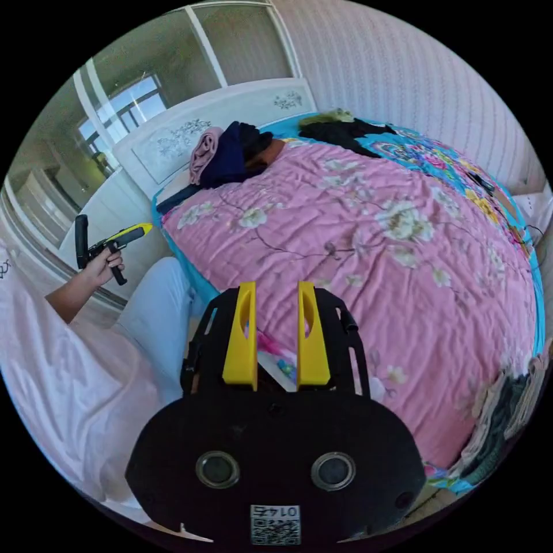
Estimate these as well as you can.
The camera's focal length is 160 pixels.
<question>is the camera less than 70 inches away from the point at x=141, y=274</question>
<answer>yes</answer>
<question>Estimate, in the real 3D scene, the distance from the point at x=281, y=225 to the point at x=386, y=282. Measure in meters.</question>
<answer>0.273 meters</answer>
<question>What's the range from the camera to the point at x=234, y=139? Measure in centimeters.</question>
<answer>45.4 centimeters</answer>
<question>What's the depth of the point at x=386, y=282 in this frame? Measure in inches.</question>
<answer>10.4 inches</answer>
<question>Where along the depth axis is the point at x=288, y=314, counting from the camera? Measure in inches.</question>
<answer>11.2 inches</answer>
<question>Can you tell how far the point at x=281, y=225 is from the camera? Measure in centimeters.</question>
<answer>38.9 centimeters</answer>
